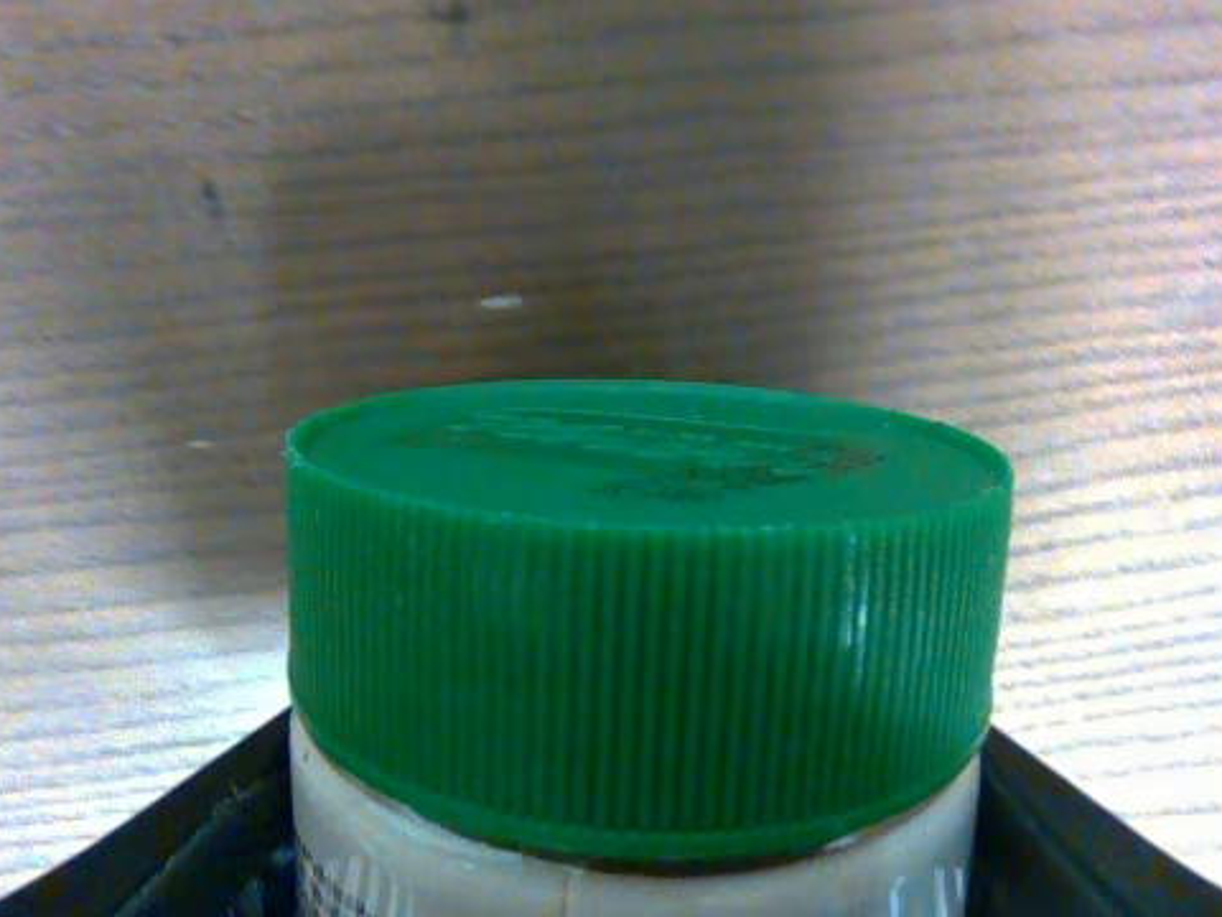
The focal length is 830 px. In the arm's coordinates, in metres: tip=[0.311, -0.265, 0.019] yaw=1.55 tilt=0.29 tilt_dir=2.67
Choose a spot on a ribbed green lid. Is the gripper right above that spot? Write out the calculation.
Ribbed green lid: pixel (645, 582)
Spot straight below the gripper: (580, 657)
Offset right in the picture ≈ -0.002 m
Offset up in the picture ≈ 0.033 m
Picture right, in the arm's axes = (cos(yaw), sin(yaw)) = (cos(1.55), sin(1.55)) = (0.021, 1.000)
Picture up, in the arm's axes = (-sin(yaw), cos(yaw)) = (-1.000, 0.021)
Move = offset right × picture right + offset up × picture up = -0.002 × (0.021, 1.000) + 0.033 × (-1.000, 0.021) = (-0.033, -0.001) m
Goal = tip + move = (0.311, -0.265) + (-0.033, -0.001) = (0.278, -0.266) m
Length of the move = √((-0.033)² + (-0.001)²) = 0.033 m
Lined up (within 0.02 m)? 0.033 ≥ 0.02, so no
